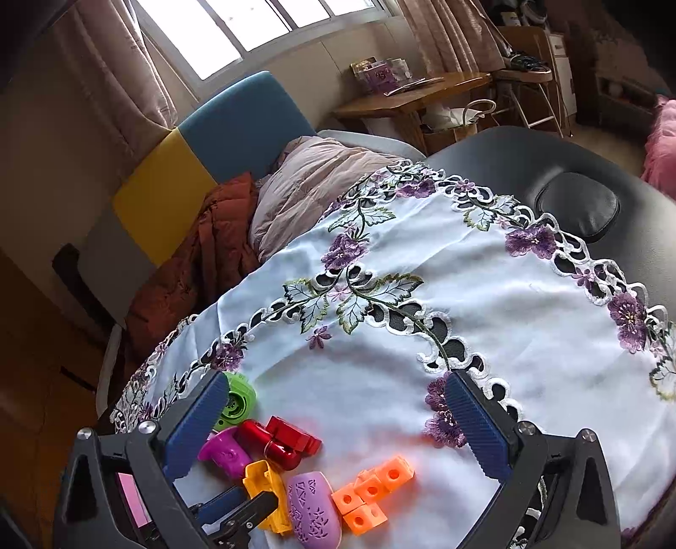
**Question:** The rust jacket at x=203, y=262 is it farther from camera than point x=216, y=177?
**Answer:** No.

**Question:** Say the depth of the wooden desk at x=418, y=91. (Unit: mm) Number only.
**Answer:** 650

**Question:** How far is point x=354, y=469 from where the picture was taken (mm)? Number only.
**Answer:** 175

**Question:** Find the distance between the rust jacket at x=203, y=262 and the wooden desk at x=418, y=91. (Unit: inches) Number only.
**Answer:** 34.1

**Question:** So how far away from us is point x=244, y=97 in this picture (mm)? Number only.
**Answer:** 644

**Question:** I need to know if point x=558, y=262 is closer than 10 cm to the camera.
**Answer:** No.

